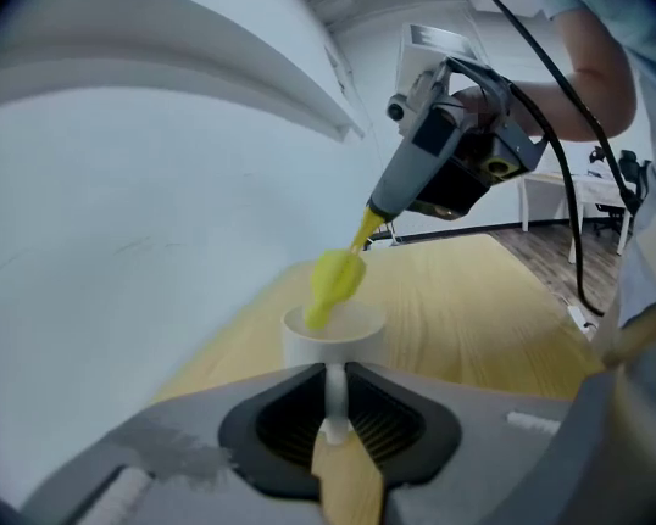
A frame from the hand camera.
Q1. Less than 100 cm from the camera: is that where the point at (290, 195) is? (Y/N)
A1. Y

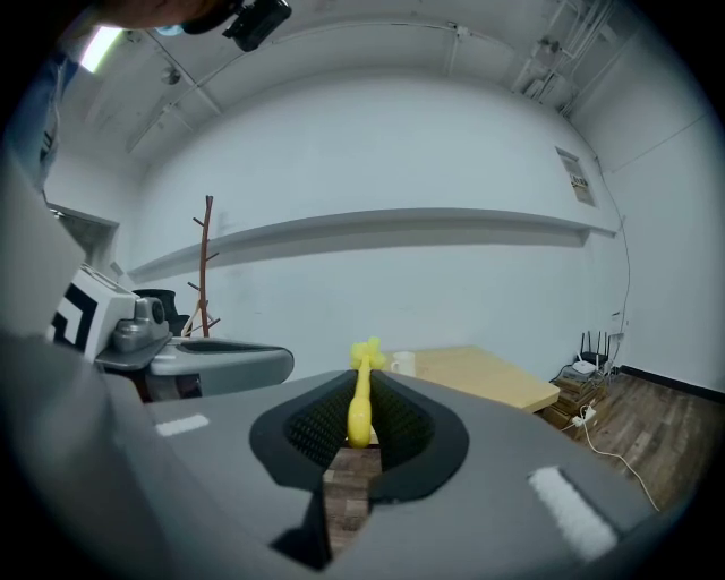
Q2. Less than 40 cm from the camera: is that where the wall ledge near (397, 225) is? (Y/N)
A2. N

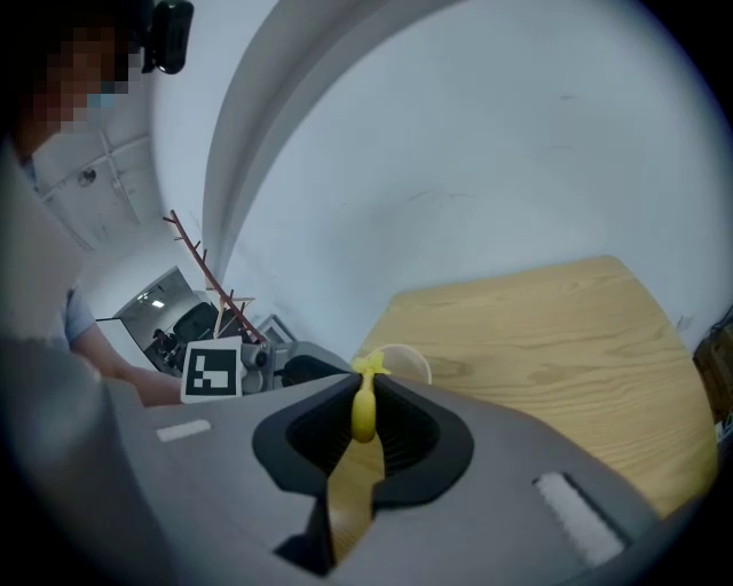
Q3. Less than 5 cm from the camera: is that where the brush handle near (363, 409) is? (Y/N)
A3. N

